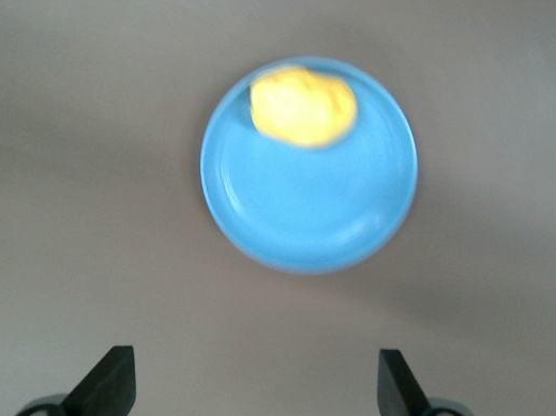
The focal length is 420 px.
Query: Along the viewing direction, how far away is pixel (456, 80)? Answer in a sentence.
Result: In camera coordinates, pixel (456, 80) has a depth of 36.8 centimeters.
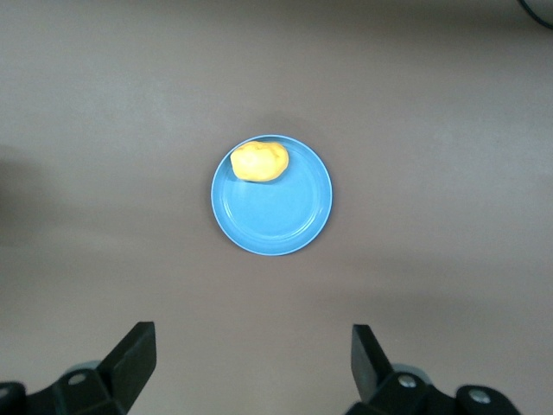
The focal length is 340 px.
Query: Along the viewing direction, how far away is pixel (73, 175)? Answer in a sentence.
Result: In camera coordinates, pixel (73, 175) has a depth of 57.8 centimeters.
